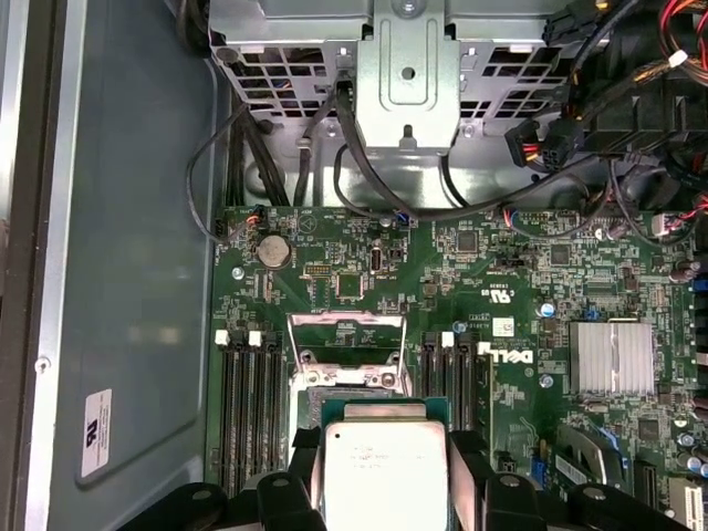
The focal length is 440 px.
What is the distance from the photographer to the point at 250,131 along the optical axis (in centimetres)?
29.3

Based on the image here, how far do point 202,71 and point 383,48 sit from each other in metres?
0.120

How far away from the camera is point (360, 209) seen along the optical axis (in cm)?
27.8

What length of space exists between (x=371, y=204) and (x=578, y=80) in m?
0.135

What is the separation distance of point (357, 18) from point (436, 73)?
47 millimetres

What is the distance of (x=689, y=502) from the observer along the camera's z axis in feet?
0.830

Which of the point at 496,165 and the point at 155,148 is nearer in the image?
the point at 155,148

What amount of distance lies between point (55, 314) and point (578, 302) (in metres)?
0.269

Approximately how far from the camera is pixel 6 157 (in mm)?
138

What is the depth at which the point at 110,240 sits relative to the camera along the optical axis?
166mm

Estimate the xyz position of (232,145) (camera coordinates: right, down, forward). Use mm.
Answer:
(-84, -87, 300)

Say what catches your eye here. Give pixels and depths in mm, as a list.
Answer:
- finned heatsink (611,356): 257 mm
- metal drive cage (408,83): 203 mm
- cpu cover (345,333): 276 mm

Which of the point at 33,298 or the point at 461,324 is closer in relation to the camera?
the point at 33,298

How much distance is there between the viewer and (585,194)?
273 mm

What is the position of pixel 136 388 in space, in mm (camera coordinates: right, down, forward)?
(-99, 53, 197)

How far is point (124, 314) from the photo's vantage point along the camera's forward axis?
18.3 centimetres

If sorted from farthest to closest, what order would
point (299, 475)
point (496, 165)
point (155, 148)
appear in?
point (496, 165) → point (155, 148) → point (299, 475)

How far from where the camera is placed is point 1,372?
130 mm
